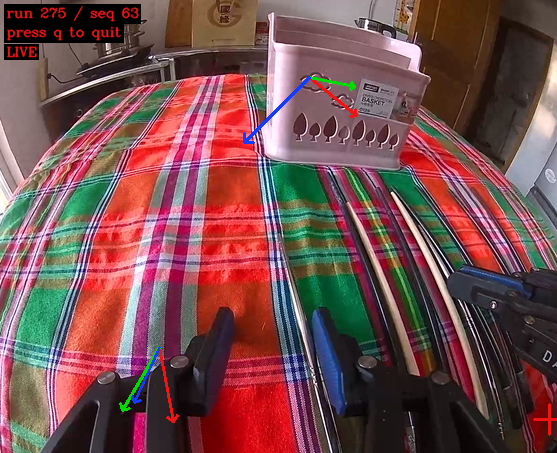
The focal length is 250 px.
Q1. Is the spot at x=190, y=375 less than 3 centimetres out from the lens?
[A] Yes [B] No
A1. [B]

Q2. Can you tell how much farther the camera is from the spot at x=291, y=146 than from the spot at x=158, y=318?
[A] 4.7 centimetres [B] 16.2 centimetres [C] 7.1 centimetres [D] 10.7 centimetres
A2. [D]

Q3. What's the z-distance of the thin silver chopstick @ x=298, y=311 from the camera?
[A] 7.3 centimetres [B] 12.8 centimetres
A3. [B]

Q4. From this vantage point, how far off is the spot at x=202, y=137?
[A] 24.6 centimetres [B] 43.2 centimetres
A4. [A]

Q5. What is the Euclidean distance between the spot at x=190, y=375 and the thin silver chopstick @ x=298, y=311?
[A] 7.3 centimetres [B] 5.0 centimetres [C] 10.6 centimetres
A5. [A]

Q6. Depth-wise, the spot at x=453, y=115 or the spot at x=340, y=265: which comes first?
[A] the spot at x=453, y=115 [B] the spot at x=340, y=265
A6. [B]

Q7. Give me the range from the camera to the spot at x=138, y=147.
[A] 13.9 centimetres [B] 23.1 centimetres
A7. [B]

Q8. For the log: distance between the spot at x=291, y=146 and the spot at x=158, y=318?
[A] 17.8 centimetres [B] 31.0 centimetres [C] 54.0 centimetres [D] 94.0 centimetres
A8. [A]

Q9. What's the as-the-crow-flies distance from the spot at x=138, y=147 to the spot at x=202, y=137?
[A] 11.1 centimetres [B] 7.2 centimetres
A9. [B]

